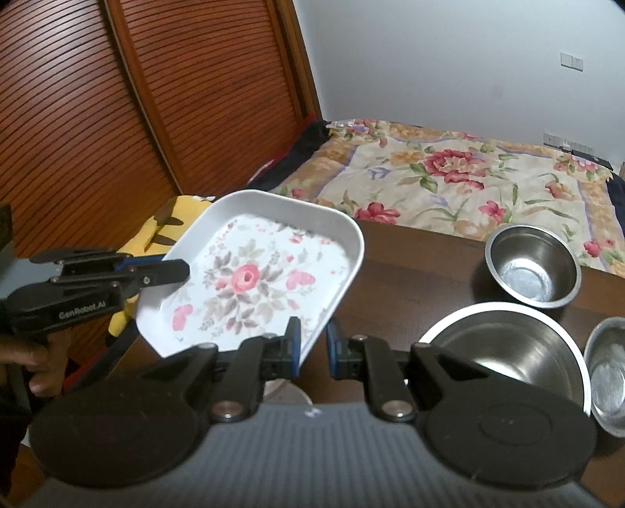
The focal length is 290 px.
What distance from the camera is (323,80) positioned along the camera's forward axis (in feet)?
6.411

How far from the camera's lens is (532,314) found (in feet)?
0.652

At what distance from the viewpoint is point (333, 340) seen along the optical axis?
11.0cm

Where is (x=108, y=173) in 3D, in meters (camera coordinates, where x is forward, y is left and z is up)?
(0.643, 0.589, 0.242)

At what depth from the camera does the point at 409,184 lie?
36.98 inches

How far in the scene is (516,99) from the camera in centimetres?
131.2

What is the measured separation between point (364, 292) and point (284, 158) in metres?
0.938

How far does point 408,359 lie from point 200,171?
0.969 metres

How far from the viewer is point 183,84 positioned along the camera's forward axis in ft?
2.399

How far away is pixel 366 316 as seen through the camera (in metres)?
0.316

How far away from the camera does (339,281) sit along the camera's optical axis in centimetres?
17.4

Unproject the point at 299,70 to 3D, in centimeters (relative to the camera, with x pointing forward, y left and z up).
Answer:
(112.5, 6.9, 86.3)

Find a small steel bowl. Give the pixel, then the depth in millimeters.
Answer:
(533, 267), 287 millimeters

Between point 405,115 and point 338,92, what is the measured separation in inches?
21.54

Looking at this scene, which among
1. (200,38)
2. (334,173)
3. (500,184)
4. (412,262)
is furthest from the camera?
(334,173)

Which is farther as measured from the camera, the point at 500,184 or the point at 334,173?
the point at 334,173

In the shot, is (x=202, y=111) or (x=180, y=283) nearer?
(x=180, y=283)

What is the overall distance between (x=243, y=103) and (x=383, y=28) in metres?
1.280
